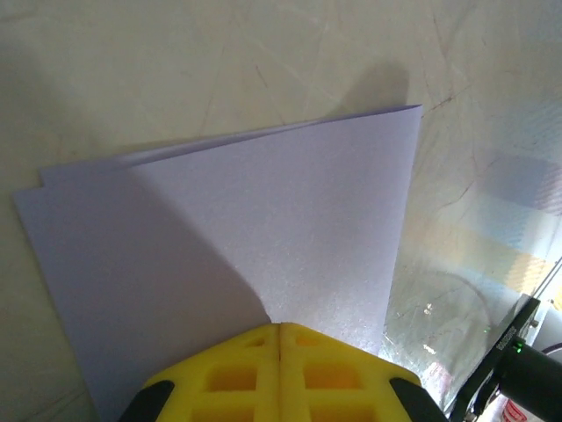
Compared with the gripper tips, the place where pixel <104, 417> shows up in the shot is lower.
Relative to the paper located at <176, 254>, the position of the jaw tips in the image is lower.
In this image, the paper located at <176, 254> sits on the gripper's left.
